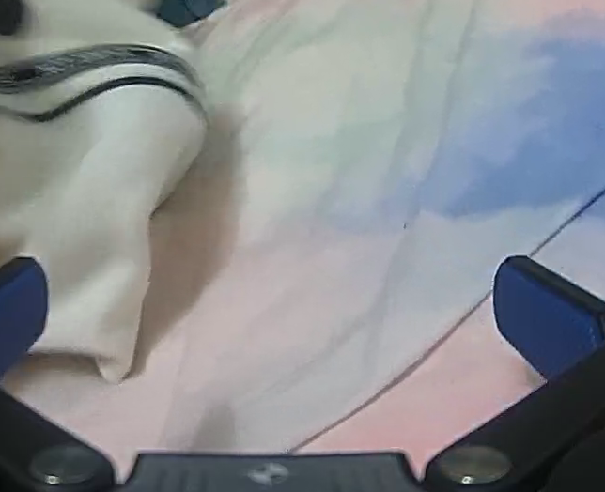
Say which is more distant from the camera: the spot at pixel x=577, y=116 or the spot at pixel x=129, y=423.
Looks like the spot at pixel x=577, y=116.

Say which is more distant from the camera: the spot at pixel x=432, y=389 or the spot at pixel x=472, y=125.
Looks like the spot at pixel x=472, y=125.

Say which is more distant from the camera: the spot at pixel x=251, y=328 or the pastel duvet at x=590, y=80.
Looks like the pastel duvet at x=590, y=80.

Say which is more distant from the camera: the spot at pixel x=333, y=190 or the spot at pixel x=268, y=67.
Looks like the spot at pixel x=268, y=67.

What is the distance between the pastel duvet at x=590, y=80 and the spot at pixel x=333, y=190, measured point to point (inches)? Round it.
About 6 in, straight-line.

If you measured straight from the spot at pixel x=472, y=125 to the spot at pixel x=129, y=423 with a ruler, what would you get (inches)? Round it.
About 8 in, straight-line.

